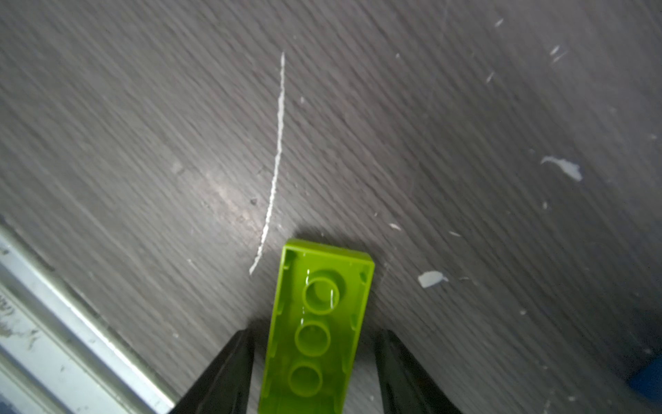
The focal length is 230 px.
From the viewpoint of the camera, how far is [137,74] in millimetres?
84

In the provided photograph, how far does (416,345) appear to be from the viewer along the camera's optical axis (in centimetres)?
9.5

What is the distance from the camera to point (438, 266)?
0.294 ft

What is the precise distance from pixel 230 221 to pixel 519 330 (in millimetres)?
121

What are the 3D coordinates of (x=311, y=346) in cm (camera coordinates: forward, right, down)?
(8.5, -0.3, 4.7)

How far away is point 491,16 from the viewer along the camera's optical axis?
0.077 metres

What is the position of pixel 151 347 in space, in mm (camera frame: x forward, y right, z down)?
(100, -72, 56)

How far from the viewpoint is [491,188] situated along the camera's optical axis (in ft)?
0.278

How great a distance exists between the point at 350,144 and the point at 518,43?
2.50 inches

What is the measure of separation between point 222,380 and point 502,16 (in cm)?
13.9

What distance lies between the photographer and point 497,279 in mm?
89

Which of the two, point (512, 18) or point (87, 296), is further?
point (87, 296)

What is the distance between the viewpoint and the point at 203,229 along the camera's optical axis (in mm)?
92

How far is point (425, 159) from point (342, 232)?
1.55 inches

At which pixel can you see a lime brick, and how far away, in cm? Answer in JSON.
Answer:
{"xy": [322, 297], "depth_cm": 8.4}

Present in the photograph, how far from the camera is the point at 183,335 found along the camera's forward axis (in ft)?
0.324
